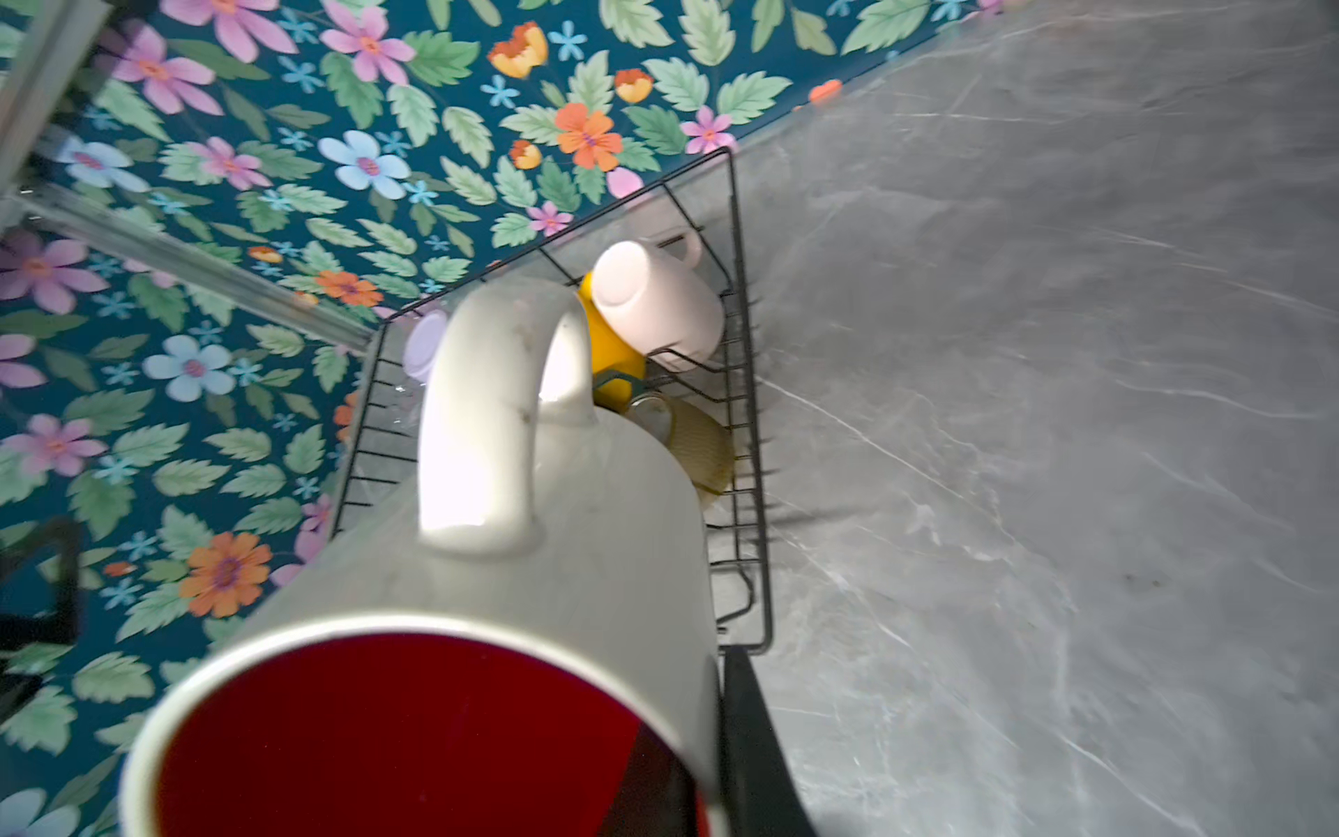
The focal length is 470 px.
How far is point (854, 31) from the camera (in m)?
0.453
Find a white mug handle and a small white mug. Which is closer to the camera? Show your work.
White mug handle: pixel (509, 379), depth ≈ 6.9 cm
Small white mug: pixel (657, 303), depth ≈ 34.6 cm
Depths: 6.9 < 34.6
Answer: white mug handle
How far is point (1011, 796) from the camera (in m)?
0.259
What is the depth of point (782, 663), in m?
0.336
